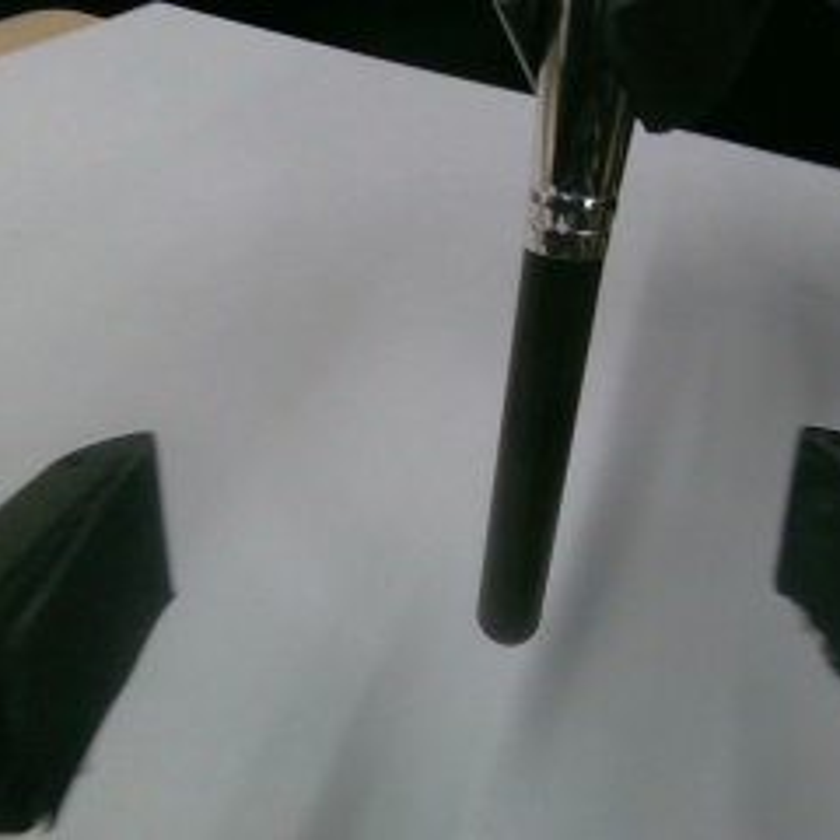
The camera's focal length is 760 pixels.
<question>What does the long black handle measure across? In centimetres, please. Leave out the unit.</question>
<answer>1.0</answer>
